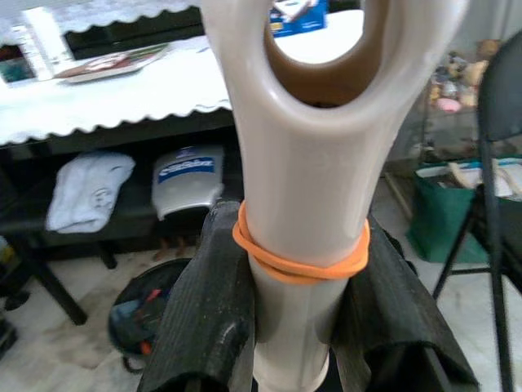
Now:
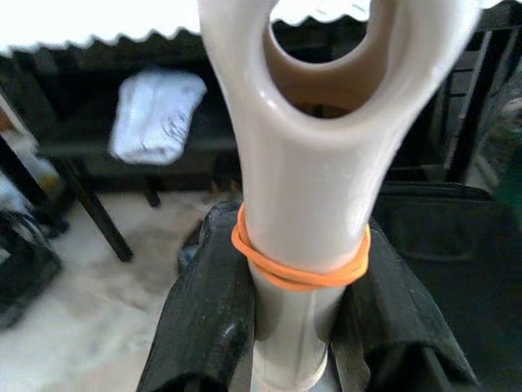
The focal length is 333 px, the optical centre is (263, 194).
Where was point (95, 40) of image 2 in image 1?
[30, 138]
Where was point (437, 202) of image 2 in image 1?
hidden
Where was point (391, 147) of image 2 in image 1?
on the gripper
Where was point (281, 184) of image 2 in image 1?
moved
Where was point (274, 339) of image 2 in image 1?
on the gripper
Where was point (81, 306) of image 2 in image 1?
[33, 373]
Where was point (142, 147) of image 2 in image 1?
[73, 220]
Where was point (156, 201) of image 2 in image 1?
[112, 263]
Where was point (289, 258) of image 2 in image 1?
moved
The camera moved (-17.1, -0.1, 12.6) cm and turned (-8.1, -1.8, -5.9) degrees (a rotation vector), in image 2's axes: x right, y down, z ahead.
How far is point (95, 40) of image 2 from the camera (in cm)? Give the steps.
In image 1: (30, 138)
Lens distortion: small
With the camera's turn undone = (30, 138) rotated by (8.1, 1.8, 5.9) degrees = (46, 66)
Disparity in x = 46 - 95 = -49 px
Pixels from centre = 46 - 263 = -217 px
Depth = (focal length * move right - pixels from centre * move ahead) / disparity = (333 * (-17.1) - (-217) * 12.6) / (-49) = (-5694.3 - (-2734.2)) / (-49) = -2960.1 / (-49) = 60.4 cm
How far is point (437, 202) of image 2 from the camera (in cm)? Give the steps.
In image 1: hidden, so can't triangulate
Depth: about 78.1 cm
